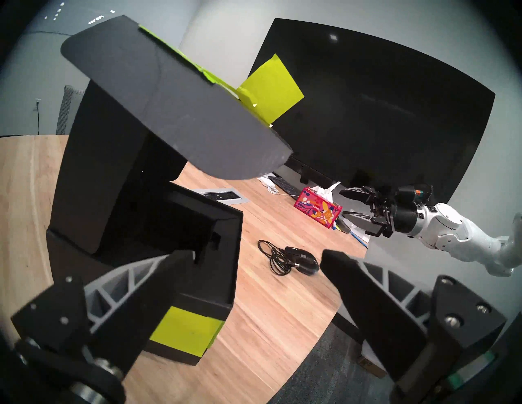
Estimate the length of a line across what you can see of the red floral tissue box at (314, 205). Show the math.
Real size ≈ 22.6 cm
Edges: (299, 196), (336, 218)
Size in pixels = √((336 - 299)² + (218 - 196)²) = 43 px
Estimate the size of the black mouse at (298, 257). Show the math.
Real size ≈ 11.6 cm
Edges: (285, 248), (317, 271)
Size in pixels = √((317 - 285)² + (271 - 248)²) = 39 px
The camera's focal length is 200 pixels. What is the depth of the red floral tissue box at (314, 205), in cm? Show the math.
Depth = focal length · real size / size in pixels = 200 · 22.6 / 43 = 105.1 cm
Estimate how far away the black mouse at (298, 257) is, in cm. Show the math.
Depth = focal length · real size / size in pixels = 200 · 11.6 / 39 = 59.5 cm
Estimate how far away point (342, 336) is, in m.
1.398
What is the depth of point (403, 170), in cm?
105.6
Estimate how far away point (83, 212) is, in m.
0.149
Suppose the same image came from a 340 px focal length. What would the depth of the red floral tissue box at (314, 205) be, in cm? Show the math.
Depth = focal length · real size / size in pixels = 340 · 22.6 / 43 = 178.7 cm
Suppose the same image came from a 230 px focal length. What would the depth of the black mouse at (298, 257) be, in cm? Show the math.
Depth = focal length · real size / size in pixels = 230 · 11.6 / 39 = 68.4 cm
